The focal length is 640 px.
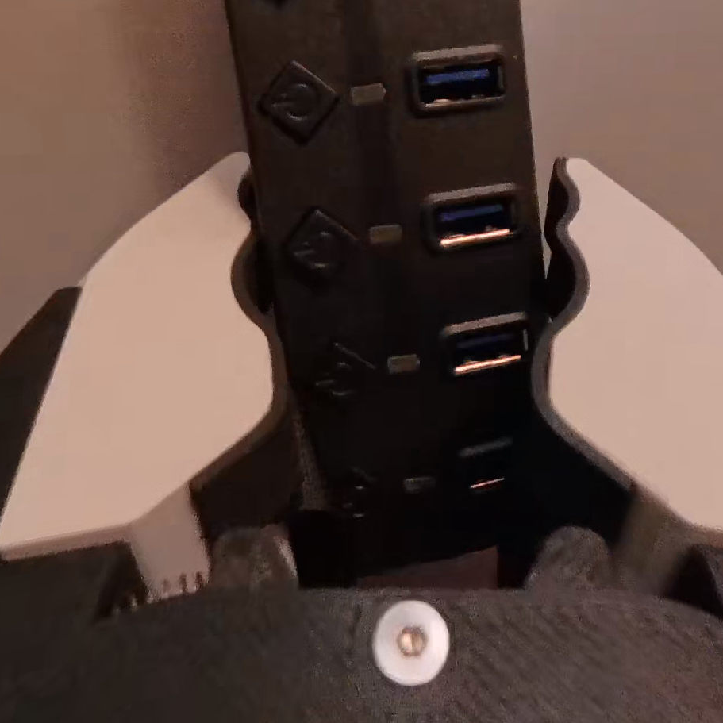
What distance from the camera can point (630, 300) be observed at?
8.7 cm

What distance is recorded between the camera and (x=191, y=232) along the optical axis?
10.1 centimetres

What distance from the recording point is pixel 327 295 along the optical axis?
0.10m

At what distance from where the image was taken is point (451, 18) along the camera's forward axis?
0.09m

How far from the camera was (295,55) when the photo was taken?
0.290 feet

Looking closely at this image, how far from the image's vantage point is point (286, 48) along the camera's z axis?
0.09 m

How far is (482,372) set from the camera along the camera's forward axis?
11.1 centimetres

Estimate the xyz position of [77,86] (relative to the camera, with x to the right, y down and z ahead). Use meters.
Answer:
(-0.062, -0.060, 0.134)

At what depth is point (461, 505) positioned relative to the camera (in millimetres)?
121

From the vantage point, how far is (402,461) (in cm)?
11.6

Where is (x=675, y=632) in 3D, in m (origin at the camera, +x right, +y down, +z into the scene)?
(0.025, 0.020, 0.056)
